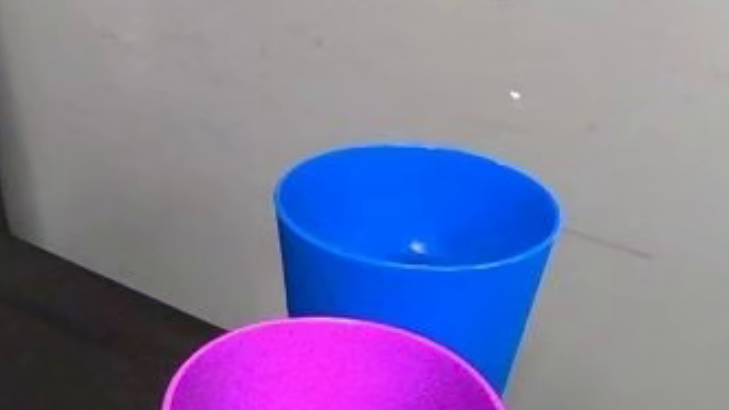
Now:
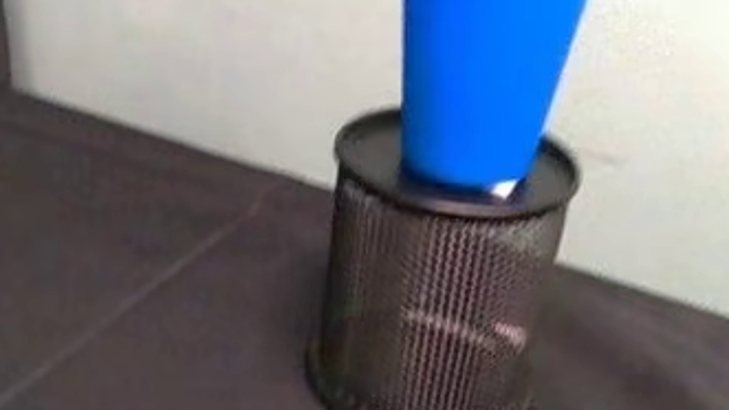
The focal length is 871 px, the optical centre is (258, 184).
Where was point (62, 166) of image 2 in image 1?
out of view
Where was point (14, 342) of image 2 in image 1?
out of view
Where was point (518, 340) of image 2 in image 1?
out of view
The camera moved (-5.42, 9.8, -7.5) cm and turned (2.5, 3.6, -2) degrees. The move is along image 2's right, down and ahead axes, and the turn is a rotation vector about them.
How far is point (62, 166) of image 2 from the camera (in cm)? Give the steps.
In image 1: out of view, so can't triangulate
Depth ≈ 49.7 cm
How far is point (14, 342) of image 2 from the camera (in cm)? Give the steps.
In image 1: out of view, so can't triangulate
Depth ≈ 34.7 cm
